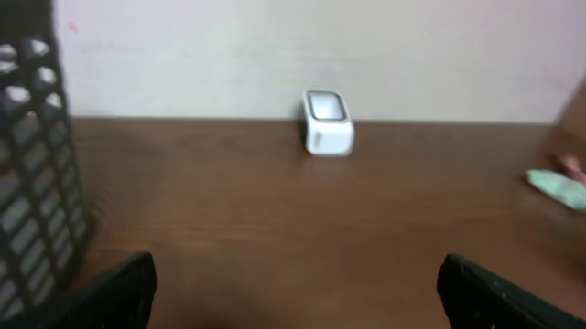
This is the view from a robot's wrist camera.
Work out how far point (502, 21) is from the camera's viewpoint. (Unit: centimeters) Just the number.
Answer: 66.6
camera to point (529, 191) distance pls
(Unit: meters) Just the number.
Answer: 0.582
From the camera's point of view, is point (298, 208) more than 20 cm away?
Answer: yep
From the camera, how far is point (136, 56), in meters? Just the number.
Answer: 0.557
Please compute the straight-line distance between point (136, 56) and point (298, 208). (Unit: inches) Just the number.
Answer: 16.6
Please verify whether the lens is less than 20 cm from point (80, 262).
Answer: nope
